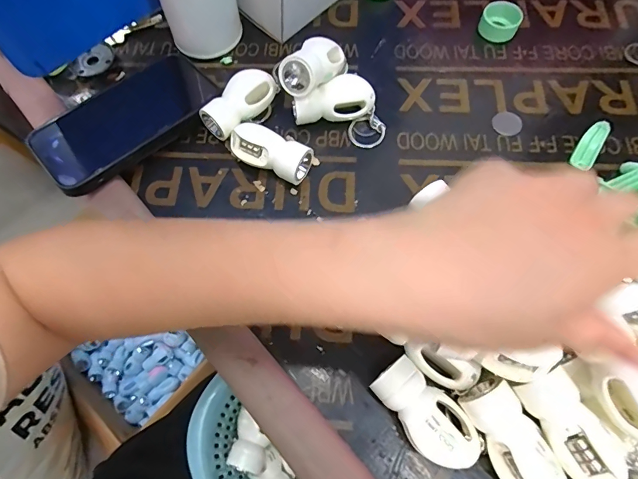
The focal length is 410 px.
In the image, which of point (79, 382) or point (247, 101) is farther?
point (79, 382)

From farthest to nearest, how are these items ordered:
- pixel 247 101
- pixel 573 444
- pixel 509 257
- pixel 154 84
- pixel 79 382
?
pixel 79 382
pixel 154 84
pixel 247 101
pixel 573 444
pixel 509 257

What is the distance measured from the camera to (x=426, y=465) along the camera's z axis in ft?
0.830

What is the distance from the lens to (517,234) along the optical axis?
0.174 meters

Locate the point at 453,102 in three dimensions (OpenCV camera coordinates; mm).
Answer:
(113, -117, 360)

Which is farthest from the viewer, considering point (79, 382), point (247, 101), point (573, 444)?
point (79, 382)

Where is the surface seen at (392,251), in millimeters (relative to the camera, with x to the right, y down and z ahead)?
(31, 5, 181)

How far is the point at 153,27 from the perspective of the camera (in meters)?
0.392

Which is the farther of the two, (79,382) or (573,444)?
(79,382)

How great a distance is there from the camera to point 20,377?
0.238m

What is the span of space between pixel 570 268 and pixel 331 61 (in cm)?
23.2

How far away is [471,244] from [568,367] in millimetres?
131

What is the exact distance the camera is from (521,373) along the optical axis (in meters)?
0.232

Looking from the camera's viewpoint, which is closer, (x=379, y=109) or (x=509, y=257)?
(x=509, y=257)

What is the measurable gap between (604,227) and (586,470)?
0.137 metres

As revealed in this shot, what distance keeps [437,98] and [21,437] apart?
2.493 feet

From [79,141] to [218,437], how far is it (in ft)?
0.916

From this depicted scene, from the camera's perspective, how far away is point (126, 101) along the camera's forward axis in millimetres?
356

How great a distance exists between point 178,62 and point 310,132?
14.0 centimetres

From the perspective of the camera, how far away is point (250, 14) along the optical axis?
0.377m

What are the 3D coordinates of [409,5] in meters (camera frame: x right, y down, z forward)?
(0.086, -0.225, 0.404)

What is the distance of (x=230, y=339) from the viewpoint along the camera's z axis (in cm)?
26.5

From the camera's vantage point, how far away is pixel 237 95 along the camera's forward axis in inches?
12.97
